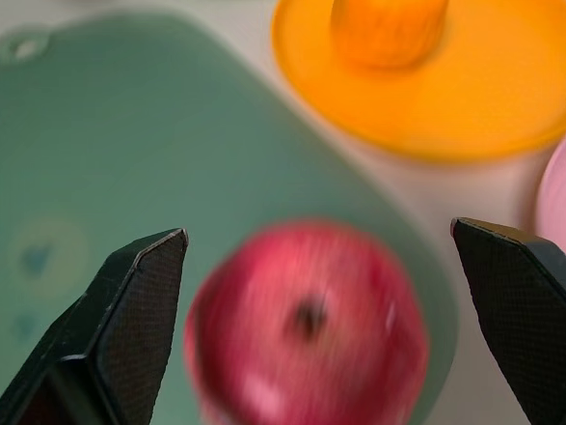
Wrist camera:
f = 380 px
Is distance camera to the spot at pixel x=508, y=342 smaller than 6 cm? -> no
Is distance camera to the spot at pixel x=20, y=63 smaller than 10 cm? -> no
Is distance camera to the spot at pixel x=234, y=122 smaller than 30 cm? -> yes
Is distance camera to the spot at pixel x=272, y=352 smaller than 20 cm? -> yes
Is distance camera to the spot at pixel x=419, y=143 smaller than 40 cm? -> yes
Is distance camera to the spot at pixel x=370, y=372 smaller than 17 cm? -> yes
